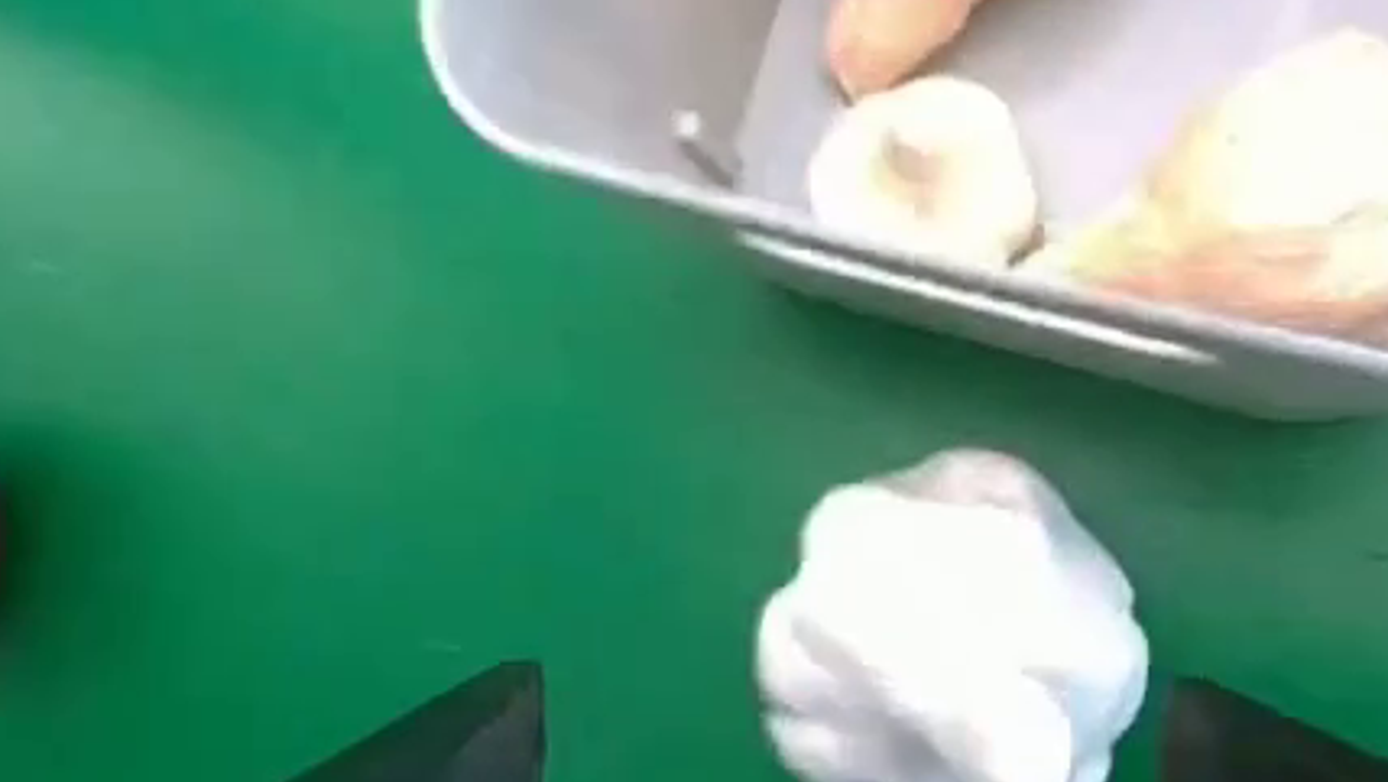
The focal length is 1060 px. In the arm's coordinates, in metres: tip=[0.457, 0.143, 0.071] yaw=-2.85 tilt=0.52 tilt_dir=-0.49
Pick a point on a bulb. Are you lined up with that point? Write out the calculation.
Bulb: at (955, 650)
Spot straight below the gripper: (927, 675)
Error right in the picture ≈ 0.003 m
Error up in the picture ≈ 0.002 m
Picture right, in the arm's axes = (cos(yaw), sin(yaw)) = (cos(-2.85), sin(-2.85)) = (-0.958, -0.287)
Picture up, in the arm's axes = (-sin(yaw), cos(yaw)) = (0.287, -0.958)
Move = error right * picture right + error up * picture up = 0.003 * (-0.958, -0.287) + 0.002 * (0.287, -0.958) = (-0.002, -0.003) m
Goal = tip + move = (0.457, 0.143) + (-0.002, -0.003) = (0.455, 0.140) m
Length of the move = sqrt((-0.002)^2 + (-0.003)^2) = 0.004 m
Lined up (within 0.02 m)? 0.004 < 0.02, so yes
